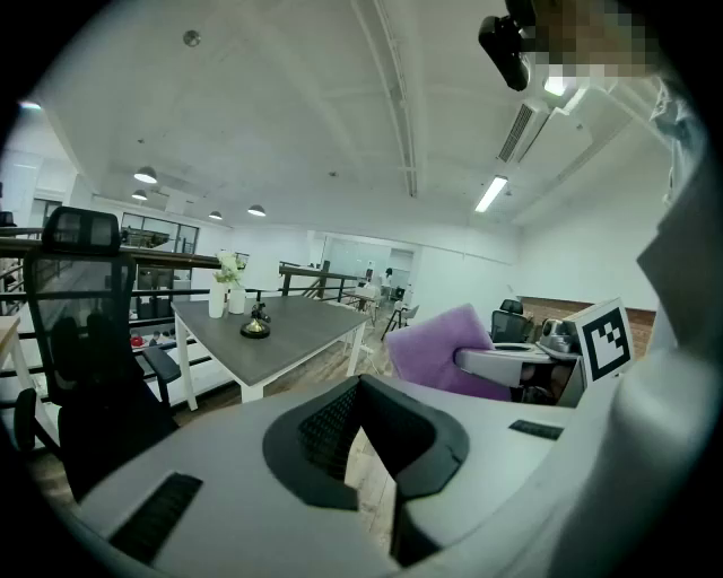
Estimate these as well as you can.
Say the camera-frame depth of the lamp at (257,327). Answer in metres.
approx. 0.635 metres

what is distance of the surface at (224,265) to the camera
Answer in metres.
approx. 0.666 metres

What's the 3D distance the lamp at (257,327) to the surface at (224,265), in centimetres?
approx. 34.1 centimetres

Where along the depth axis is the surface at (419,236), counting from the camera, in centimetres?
approx. 393.1 centimetres

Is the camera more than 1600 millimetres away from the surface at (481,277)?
yes

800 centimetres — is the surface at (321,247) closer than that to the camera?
yes

